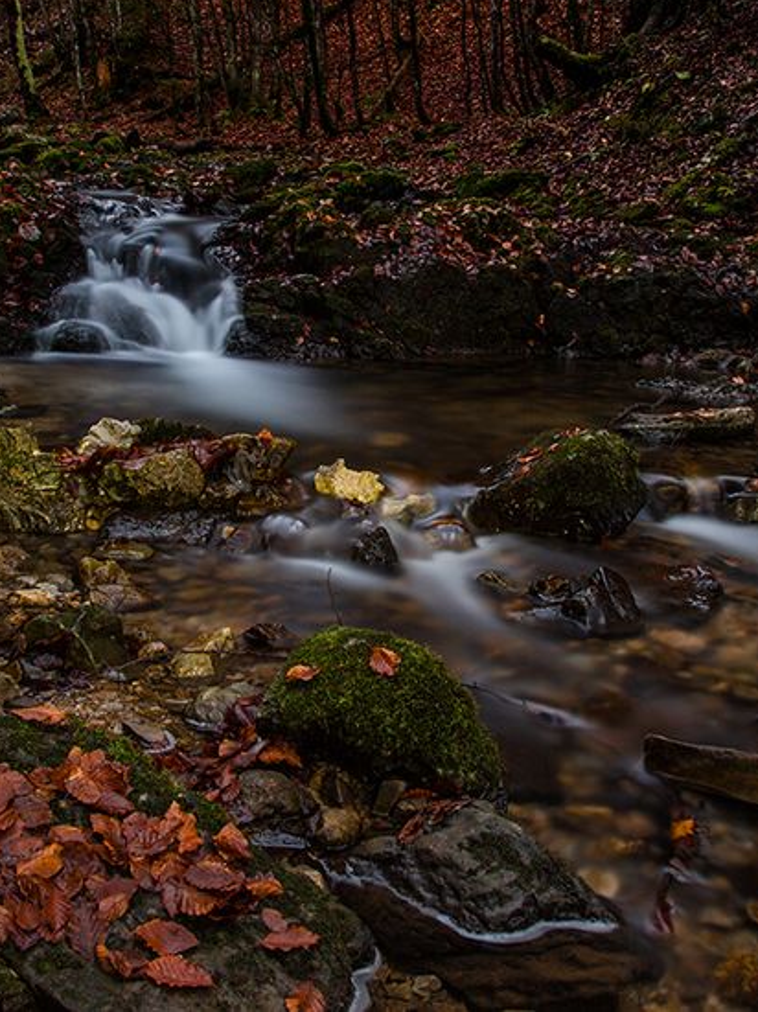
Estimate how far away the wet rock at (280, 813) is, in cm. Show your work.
Edge pixels: (234, 808), (316, 808)
Actual size: about 29.3 cm
Apparent size = 316 - 234 = 82 px
Focal length: about 850 px
Depth = focal length * actual size / apparent size = 850 * 29.3 / 82 = 303.7 cm
